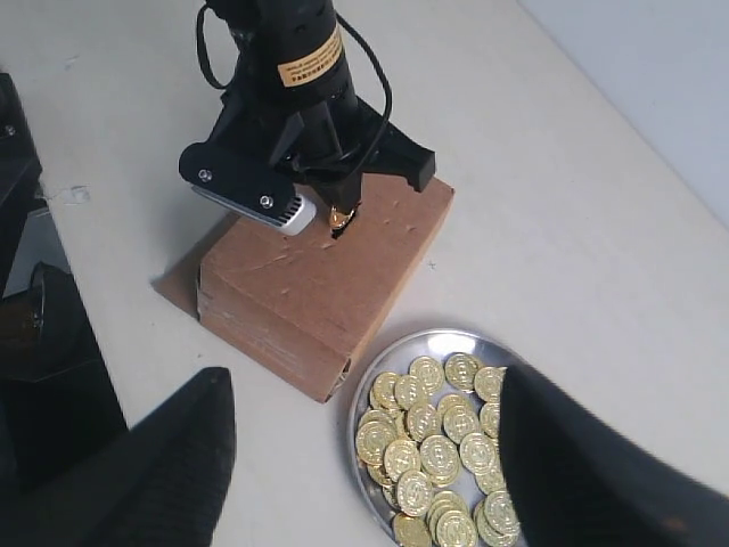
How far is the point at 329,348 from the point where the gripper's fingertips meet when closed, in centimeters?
29.1

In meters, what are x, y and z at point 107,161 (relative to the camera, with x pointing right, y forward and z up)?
(-0.259, 0.574, 0.091)

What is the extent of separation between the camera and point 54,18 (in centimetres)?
65.7

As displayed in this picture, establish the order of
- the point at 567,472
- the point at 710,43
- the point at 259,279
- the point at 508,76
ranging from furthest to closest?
1. the point at 508,76
2. the point at 710,43
3. the point at 259,279
4. the point at 567,472

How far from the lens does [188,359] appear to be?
0.489m

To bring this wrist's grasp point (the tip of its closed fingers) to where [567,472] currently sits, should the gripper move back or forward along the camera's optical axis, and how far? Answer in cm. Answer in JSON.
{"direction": "back", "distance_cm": 3.8}

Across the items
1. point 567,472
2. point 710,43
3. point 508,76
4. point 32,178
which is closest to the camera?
point 567,472

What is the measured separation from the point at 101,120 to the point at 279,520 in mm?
436

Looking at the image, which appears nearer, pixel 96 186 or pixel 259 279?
pixel 259 279

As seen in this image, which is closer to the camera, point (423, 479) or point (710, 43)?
point (423, 479)

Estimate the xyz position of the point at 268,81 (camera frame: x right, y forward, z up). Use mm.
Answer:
(-51, 303, 91)

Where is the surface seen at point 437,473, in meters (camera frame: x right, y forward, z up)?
(0.063, 0.472, -0.186)

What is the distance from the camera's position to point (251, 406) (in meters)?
0.478

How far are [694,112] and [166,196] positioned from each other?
0.606 metres

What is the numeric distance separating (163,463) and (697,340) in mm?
655

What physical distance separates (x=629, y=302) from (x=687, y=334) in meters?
0.067

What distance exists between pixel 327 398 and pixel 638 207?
18.05 inches

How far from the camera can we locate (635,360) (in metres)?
0.576

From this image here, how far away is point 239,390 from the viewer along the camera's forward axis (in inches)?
19.00

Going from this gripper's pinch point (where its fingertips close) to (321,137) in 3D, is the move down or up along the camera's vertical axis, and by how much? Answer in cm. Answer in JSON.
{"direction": "up", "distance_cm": 10.0}

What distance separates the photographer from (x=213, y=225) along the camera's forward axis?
56.0 cm

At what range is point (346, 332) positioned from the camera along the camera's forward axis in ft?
1.361

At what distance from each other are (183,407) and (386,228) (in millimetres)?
383

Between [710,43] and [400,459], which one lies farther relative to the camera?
[710,43]

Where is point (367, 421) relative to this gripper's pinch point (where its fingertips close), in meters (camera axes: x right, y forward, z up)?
(0.004, 0.362, -0.114)

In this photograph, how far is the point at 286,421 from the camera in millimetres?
477

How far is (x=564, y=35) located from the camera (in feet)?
2.639
